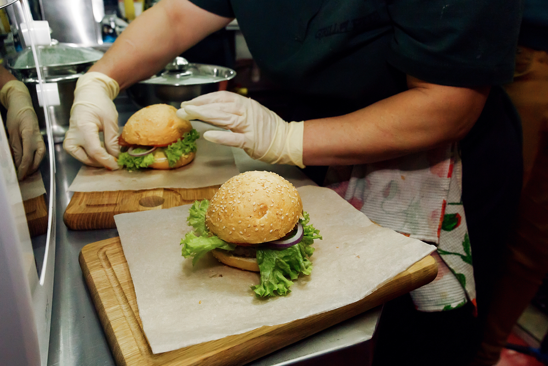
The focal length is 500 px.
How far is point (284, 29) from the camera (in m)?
0.775
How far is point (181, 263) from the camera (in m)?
0.612
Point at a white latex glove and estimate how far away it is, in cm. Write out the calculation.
Position in the image: (247, 127)
Endpoints: (183, 102), (302, 150)
Apparent size = √((302 - 183)² + (150 - 102)²) = 128 px
True size ≈ 19.2 cm
Depth = focal length · true size / apparent size = 500 · 19.2 / 128 = 75.0 cm
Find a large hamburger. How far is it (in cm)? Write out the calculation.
Position in the image: (254, 230)
Endpoints: (194, 204), (311, 254)
Apparent size = √((311 - 194)² + (254 - 204)²) = 127 px
True size ≈ 15.4 cm
Depth = focal length · true size / apparent size = 500 · 15.4 / 127 = 60.6 cm
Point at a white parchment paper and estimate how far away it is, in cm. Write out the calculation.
Position in the image: (228, 289)
Endpoints: (136, 289), (434, 247)
Apparent size = √((434 - 136)² + (289 - 247)²) = 301 px
True size ≈ 35.4 cm
Depth = focal length · true size / apparent size = 500 · 35.4 / 301 = 58.8 cm
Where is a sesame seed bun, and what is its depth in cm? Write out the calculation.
Position in the image: (253, 208)
Endpoints: (205, 218), (300, 200)
Apparent size = √((300 - 205)² + (218 - 200)²) = 97 px
True size ≈ 11.6 cm
Depth = focal length · true size / apparent size = 500 · 11.6 / 97 = 59.8 cm
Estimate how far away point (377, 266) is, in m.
0.597
